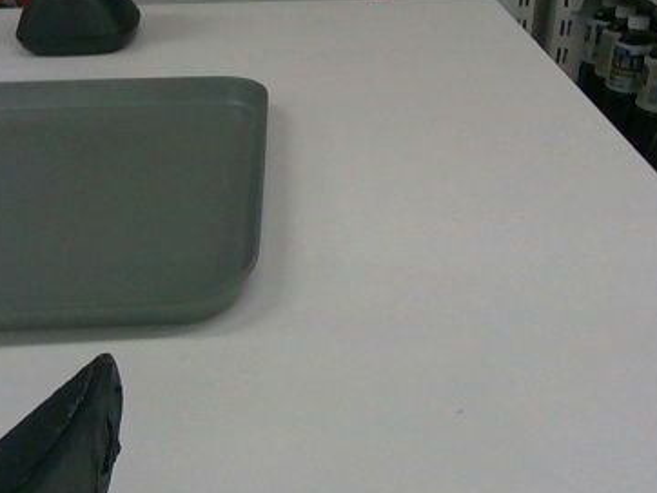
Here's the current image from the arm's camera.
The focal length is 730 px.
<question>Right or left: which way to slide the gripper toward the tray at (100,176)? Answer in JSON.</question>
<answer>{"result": "left"}</answer>
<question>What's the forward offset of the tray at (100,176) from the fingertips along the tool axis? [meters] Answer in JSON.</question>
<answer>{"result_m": 0.293}</answer>
